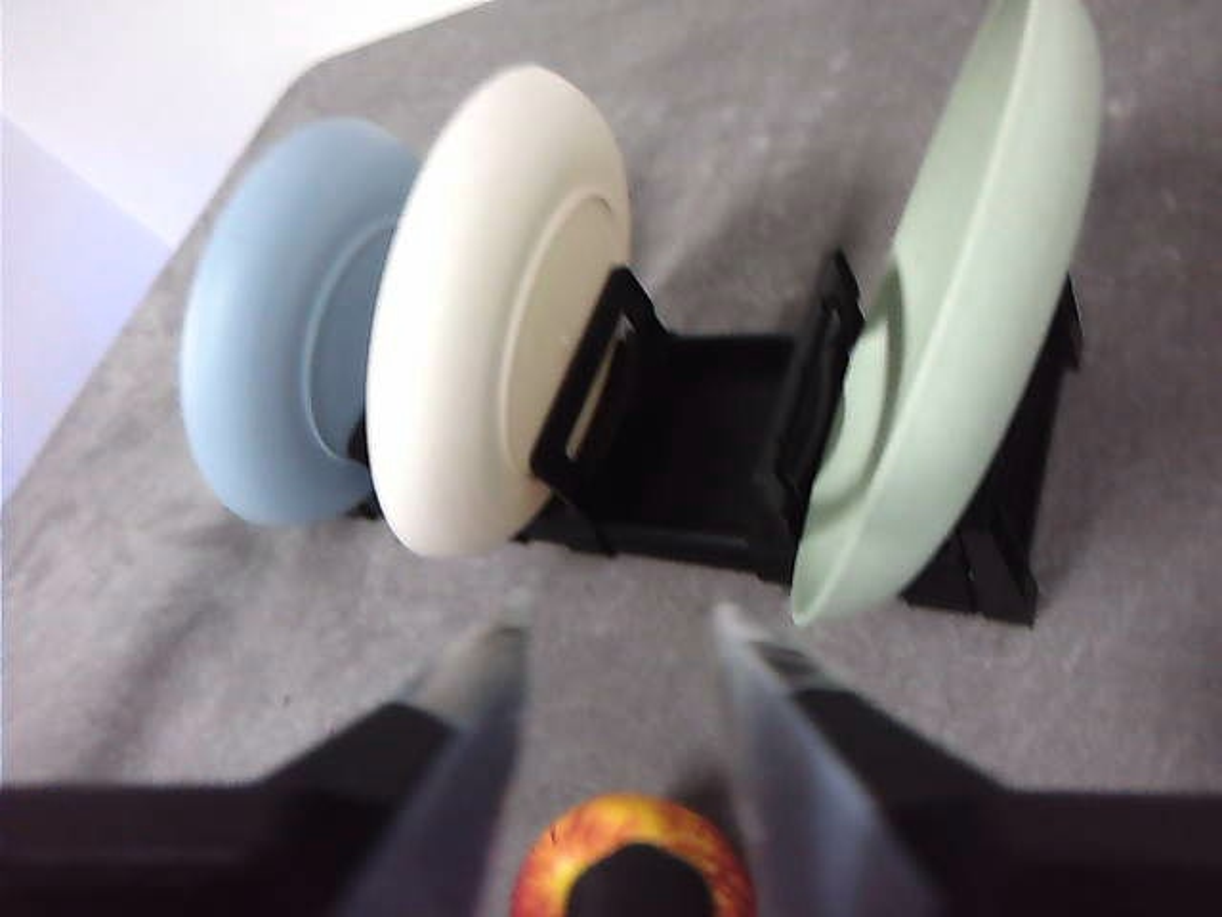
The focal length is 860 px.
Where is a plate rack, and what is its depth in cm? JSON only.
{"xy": [705, 449], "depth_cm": 39.5}
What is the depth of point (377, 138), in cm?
39.6
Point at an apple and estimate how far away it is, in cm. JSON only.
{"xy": [627, 820], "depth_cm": 26.3}
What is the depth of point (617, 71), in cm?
60.7
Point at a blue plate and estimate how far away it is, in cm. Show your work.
Location: (268, 381)
Endpoints: (259, 524), (318, 123)
Apparent size = √((318 − 259)² + (524 − 123)²) = 405 px
True size ≈ 18.5 cm
Depth = focal length × true size ÷ apparent size = 860 × 18.5 ÷ 405 = 39.3 cm
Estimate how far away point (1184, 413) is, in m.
0.300
